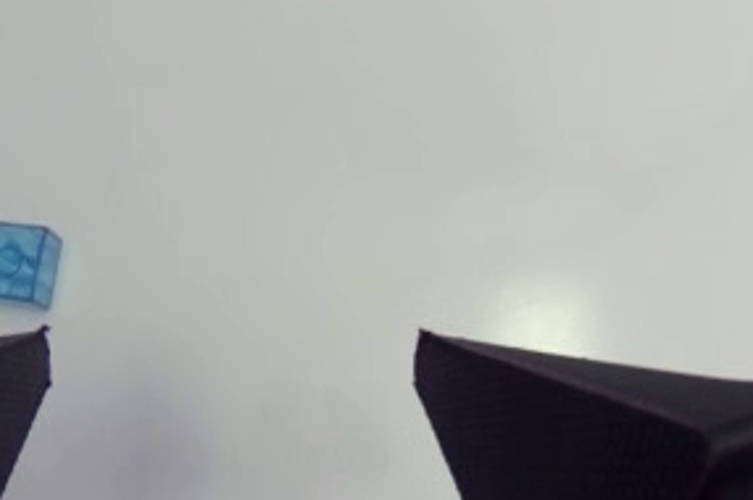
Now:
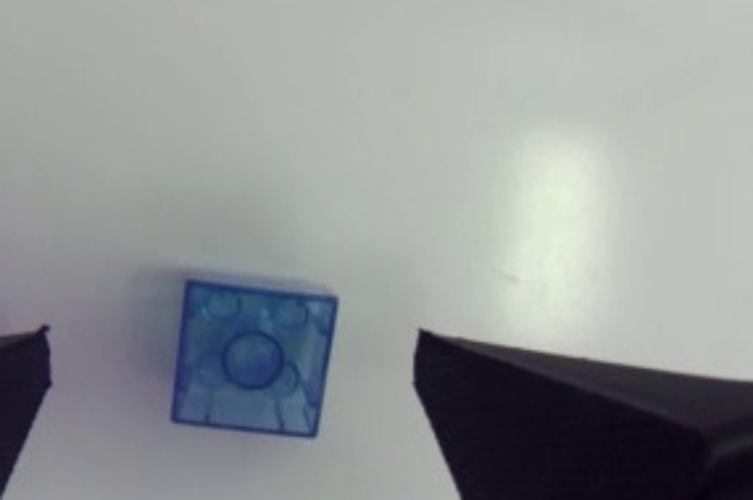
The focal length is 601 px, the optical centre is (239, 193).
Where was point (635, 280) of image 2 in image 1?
[277, 242]
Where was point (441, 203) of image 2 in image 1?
[132, 198]
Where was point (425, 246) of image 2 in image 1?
[122, 221]
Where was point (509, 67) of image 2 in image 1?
[181, 123]
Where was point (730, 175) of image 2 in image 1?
[373, 171]
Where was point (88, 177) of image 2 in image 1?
out of view
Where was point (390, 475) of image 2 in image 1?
[103, 362]
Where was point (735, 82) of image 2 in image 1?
[379, 109]
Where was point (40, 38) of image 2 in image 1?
out of view
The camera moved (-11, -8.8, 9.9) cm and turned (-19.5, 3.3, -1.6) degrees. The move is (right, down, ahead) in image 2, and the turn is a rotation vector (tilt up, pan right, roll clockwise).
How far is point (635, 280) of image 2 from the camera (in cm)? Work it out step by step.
Match in image 1: (277, 242)
Lens distortion: too large to triangulate
Depth by eye ~ 14.2 cm
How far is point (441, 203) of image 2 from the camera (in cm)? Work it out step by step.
Match in image 1: (132, 198)
Lens distortion: too large to triangulate
Depth by eye ~ 14.3 cm
